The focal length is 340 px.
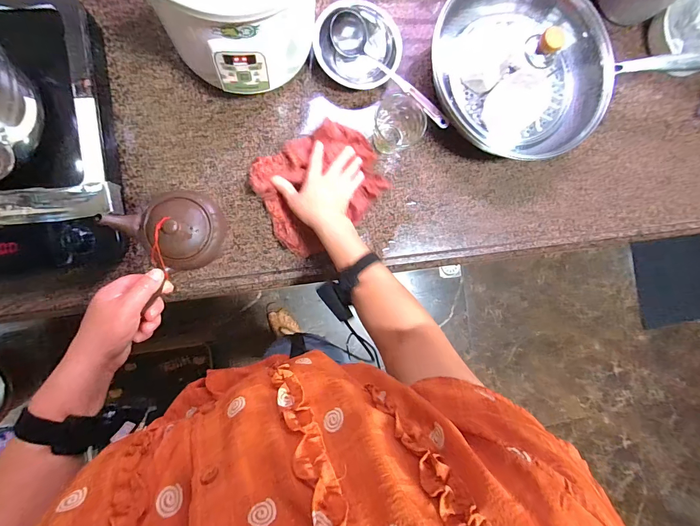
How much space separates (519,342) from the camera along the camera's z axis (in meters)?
1.601

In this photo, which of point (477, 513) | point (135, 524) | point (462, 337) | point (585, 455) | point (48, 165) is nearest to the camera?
point (477, 513)

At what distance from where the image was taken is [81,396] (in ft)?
1.134

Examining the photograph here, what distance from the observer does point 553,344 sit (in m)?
1.651

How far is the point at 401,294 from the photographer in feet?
1.502

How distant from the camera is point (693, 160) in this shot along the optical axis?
0.764 m

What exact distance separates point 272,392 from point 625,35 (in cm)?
101.3

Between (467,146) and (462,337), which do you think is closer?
(467,146)

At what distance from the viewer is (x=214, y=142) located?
1.924ft

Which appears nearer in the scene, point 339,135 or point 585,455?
point 339,135

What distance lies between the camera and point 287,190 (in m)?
0.562

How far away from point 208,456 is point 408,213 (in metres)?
0.510

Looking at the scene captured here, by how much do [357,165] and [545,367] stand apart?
1.562 metres

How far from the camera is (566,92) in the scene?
647 millimetres

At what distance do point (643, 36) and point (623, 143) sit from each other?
24.0 cm

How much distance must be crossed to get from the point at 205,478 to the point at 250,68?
49.5 centimetres

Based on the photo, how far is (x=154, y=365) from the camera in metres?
1.300

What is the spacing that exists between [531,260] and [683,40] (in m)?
1.028

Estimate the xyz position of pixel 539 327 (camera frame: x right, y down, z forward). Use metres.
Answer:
(0.911, 0.313, 1.629)

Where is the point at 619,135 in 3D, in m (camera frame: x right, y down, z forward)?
(0.575, -0.272, 0.722)

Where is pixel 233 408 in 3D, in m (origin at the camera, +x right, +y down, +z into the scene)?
(-0.092, 0.116, 0.269)

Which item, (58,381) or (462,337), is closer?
(58,381)

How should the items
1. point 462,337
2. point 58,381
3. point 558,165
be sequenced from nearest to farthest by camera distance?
point 58,381
point 558,165
point 462,337
